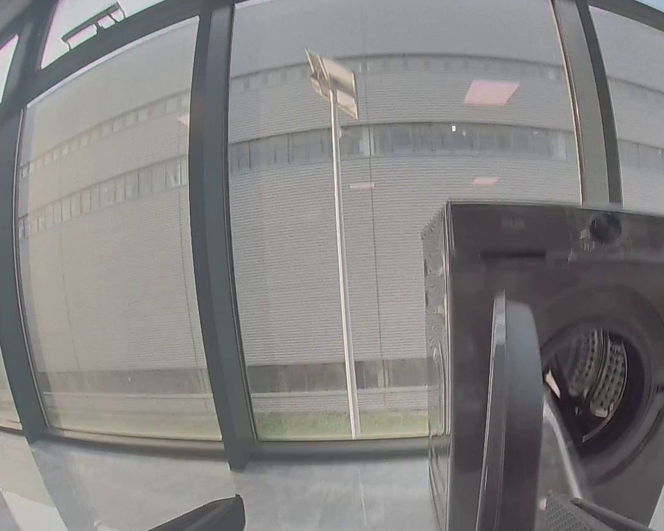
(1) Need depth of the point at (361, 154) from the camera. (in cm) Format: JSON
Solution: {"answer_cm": 118.9}
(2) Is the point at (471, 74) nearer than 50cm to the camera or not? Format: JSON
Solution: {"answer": false}
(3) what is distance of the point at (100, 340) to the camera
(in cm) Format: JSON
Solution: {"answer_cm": 137.5}
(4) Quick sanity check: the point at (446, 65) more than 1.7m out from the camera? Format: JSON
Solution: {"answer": false}
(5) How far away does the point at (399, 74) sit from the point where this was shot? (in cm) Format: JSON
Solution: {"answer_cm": 117.0}
